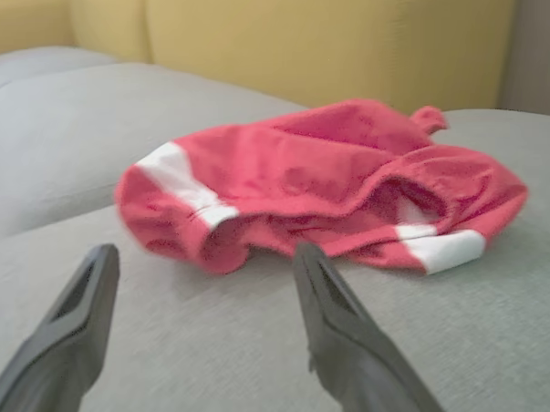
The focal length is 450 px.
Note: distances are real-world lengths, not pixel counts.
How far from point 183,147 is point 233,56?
89.2cm

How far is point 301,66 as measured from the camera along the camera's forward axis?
91.5cm

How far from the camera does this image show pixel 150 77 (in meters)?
1.124

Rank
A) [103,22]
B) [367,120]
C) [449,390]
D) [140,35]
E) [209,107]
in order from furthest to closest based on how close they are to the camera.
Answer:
1. [103,22]
2. [140,35]
3. [209,107]
4. [367,120]
5. [449,390]

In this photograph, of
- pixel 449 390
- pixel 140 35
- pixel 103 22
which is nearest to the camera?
pixel 449 390

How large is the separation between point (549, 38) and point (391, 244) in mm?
773

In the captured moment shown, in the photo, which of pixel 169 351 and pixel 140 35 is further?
pixel 140 35

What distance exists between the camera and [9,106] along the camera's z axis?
99.8 centimetres

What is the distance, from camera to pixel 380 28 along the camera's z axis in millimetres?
755

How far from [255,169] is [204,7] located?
1.035 metres

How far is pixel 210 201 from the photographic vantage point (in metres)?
0.265

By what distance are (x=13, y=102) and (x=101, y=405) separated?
106.0 centimetres

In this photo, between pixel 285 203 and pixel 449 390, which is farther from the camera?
pixel 285 203

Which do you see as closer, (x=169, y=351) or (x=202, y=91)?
(x=169, y=351)

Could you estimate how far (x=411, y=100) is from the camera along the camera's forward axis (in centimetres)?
79.1

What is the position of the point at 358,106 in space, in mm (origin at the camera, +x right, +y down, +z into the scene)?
(59, -73, 344)

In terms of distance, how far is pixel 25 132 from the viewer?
750 millimetres

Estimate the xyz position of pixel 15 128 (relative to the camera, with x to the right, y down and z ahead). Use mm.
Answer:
(-496, -151, 796)

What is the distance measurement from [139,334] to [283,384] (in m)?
0.083

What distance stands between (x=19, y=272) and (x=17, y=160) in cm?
41.5

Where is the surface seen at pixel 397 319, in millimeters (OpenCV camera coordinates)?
(64, 60, 247)

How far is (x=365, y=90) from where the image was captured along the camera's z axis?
80.7cm

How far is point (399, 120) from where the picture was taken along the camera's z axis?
34.2 centimetres
